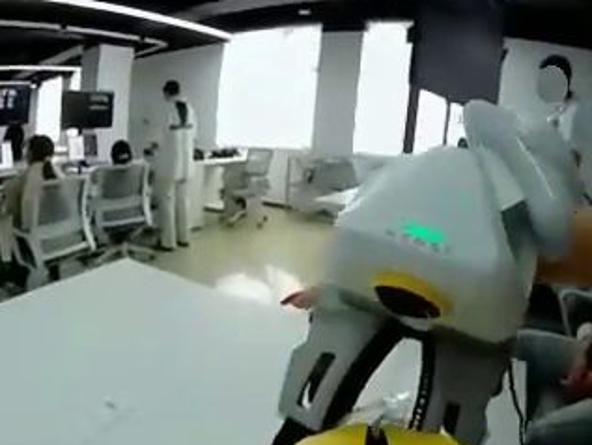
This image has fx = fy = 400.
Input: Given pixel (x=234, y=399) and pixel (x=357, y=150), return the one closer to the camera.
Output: Of pixel (x=234, y=399) and pixel (x=357, y=150), the one in front from the camera's view is pixel (x=234, y=399).
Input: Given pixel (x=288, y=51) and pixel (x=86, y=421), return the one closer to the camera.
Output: Of pixel (x=288, y=51) and pixel (x=86, y=421), the one in front from the camera's view is pixel (x=86, y=421).
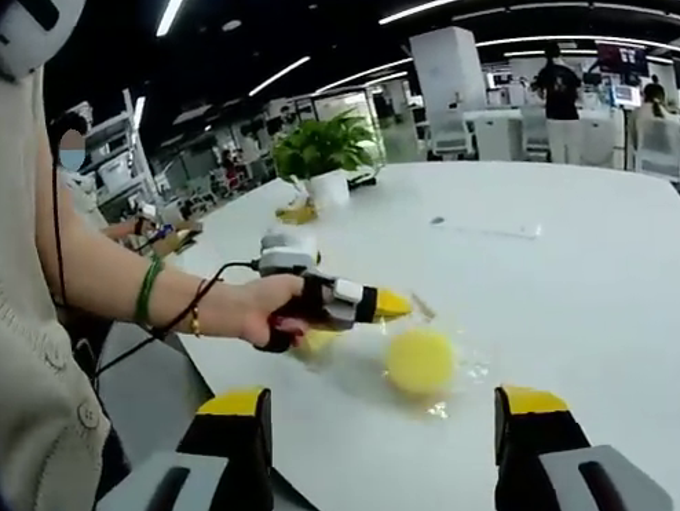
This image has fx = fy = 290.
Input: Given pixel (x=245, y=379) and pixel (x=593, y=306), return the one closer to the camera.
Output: Of pixel (x=245, y=379) and pixel (x=593, y=306), the one in front from the camera's view is pixel (x=593, y=306).
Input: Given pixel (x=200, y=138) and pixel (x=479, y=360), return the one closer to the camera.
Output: Of pixel (x=200, y=138) and pixel (x=479, y=360), the one in front from the camera's view is pixel (x=479, y=360).
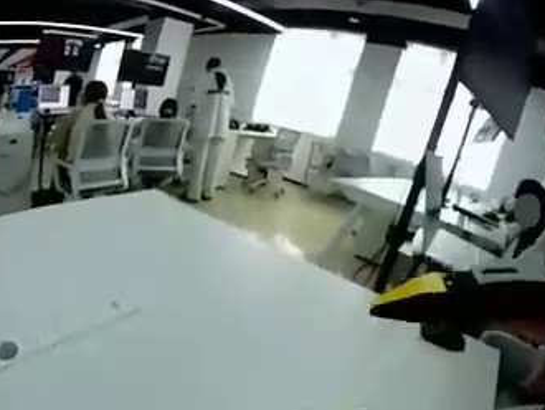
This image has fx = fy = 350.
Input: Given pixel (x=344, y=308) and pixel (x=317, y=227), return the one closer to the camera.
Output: Of pixel (x=344, y=308) and pixel (x=317, y=227), the one in front from the camera's view is pixel (x=344, y=308).
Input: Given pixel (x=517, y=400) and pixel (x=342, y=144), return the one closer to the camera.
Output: Of pixel (x=517, y=400) and pixel (x=342, y=144), the one in front from the camera's view is pixel (x=517, y=400).
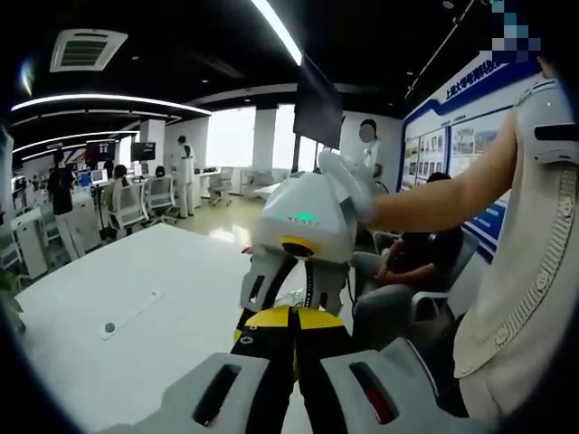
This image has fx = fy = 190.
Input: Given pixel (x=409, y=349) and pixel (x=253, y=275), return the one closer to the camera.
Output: Of pixel (x=409, y=349) and pixel (x=253, y=275), the one in front from the camera's view is pixel (x=253, y=275).
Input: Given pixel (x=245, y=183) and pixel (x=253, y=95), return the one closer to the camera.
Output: Of pixel (x=245, y=183) and pixel (x=253, y=95), the one in front from the camera's view is pixel (x=253, y=95).
